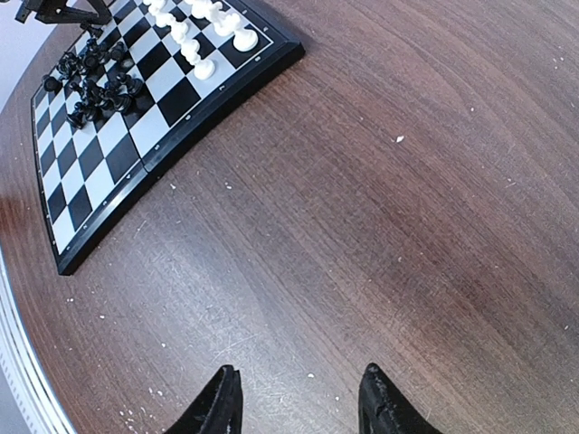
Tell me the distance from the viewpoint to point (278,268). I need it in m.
~0.182 meters
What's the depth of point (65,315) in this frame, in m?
~0.233 meters
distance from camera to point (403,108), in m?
~0.175 meters
